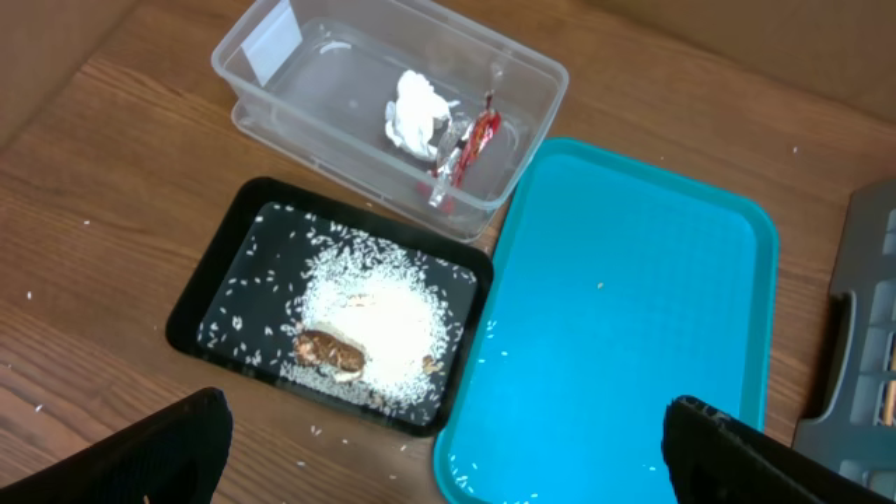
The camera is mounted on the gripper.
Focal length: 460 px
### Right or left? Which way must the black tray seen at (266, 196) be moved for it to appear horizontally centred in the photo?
right

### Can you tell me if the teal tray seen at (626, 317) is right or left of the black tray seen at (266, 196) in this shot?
right

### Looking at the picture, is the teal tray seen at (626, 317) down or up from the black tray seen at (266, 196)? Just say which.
down

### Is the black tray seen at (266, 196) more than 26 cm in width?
no

